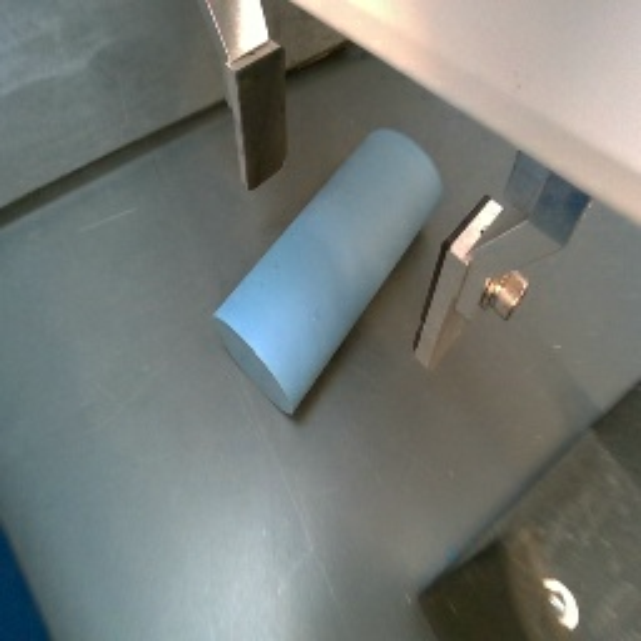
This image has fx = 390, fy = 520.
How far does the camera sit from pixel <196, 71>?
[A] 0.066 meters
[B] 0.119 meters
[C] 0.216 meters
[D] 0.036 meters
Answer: [C] 0.216 meters
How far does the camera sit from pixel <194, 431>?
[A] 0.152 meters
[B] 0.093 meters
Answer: [A] 0.152 meters
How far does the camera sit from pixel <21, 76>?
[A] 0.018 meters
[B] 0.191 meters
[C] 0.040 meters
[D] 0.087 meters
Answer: [B] 0.191 meters
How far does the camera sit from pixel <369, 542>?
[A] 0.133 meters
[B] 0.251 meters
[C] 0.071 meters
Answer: [A] 0.133 meters
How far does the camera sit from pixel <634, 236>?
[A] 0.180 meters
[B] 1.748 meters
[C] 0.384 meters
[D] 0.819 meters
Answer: [A] 0.180 meters
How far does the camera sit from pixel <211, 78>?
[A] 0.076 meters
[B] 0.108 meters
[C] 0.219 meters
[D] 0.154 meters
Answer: [C] 0.219 meters
